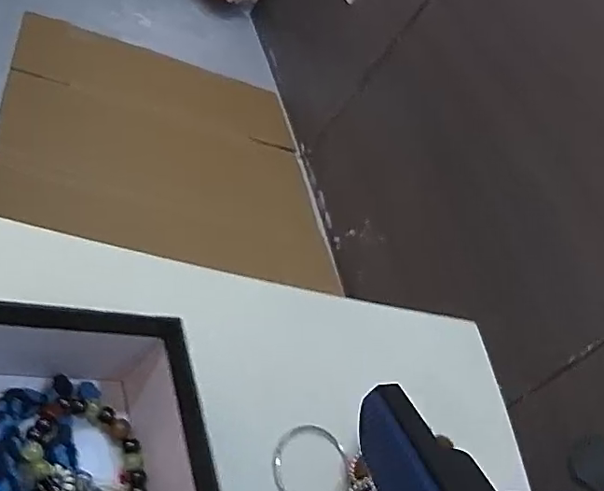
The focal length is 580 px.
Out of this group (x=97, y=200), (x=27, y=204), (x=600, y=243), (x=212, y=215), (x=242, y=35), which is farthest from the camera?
(x=242, y=35)

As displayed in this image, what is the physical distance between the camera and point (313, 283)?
108.3 cm

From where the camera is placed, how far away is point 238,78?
141.7cm

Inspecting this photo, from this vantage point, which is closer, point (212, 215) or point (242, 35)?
point (212, 215)

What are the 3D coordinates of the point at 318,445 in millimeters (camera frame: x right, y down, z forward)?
(12, 106, 294)

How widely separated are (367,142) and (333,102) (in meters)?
0.178

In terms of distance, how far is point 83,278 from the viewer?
0.269 metres

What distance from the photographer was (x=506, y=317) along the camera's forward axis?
31.96 inches

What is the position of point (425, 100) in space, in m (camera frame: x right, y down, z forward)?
(0.239, -0.266, 1.041)

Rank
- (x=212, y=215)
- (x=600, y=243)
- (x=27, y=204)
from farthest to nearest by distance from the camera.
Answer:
(x=212, y=215) > (x=27, y=204) > (x=600, y=243)

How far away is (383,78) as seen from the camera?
1149mm

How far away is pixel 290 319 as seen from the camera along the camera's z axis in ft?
1.112

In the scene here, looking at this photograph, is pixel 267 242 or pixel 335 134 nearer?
pixel 267 242

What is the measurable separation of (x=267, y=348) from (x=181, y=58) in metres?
1.167

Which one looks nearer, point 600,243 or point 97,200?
point 600,243

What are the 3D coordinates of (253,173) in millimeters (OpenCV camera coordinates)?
(-101, -150, 1192)

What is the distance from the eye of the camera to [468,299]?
2.876ft

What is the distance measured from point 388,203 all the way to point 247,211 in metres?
0.270

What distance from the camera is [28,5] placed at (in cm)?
112.1

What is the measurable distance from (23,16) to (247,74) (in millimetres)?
597

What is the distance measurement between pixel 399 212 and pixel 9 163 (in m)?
0.684

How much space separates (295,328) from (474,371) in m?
0.164

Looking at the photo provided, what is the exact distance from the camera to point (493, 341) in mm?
821
